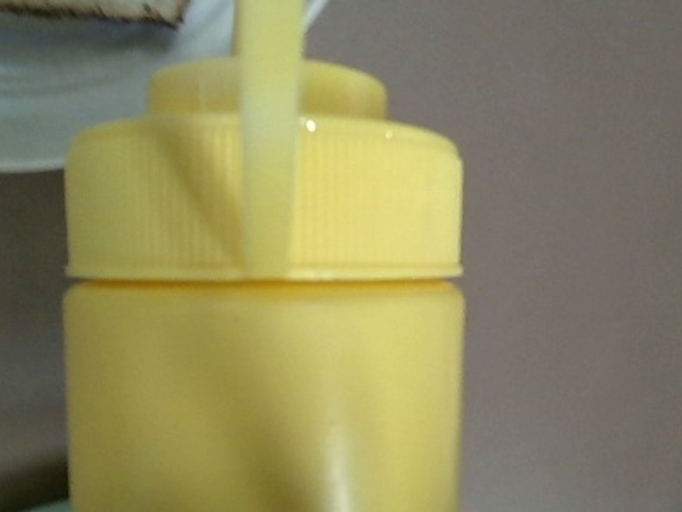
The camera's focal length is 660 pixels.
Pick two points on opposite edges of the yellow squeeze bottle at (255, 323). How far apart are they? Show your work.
Actual span ~ 5.2 cm
Edge pixels: (67, 323), (461, 323)
Span in pixels = 461 - 67 = 394 px
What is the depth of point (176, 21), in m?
0.177
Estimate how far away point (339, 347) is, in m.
0.076
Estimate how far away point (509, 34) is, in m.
0.242
